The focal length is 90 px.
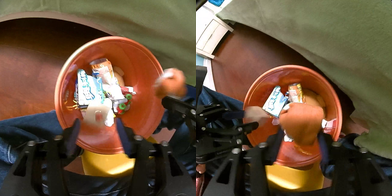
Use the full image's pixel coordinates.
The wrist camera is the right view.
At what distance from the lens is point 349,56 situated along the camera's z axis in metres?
0.079

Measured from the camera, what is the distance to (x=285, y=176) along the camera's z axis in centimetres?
20.5

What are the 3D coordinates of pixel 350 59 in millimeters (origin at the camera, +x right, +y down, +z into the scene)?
(61, -44, 83)

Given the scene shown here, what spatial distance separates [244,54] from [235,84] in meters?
0.232

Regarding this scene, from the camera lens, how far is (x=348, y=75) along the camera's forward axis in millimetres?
110

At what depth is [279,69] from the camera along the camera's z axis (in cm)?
20.2

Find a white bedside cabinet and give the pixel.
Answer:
(207, 37)

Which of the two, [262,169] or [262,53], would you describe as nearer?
[262,169]

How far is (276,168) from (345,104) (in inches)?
14.14

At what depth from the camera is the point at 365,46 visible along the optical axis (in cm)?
5.2

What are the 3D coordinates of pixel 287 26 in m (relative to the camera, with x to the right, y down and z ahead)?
(-0.014, -0.129, 0.130)

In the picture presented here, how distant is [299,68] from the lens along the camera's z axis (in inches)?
7.43

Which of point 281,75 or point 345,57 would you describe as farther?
point 281,75

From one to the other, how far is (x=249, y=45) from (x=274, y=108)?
0.607 meters

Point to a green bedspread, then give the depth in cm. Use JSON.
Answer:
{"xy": [359, 45], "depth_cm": 5.6}

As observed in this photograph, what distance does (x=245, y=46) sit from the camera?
0.571 m

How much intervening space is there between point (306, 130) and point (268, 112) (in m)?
0.149

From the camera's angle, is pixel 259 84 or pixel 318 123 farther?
pixel 259 84

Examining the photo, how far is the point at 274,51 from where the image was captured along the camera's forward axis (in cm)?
47.3

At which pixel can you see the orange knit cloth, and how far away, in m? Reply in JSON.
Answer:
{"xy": [302, 122], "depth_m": 0.109}
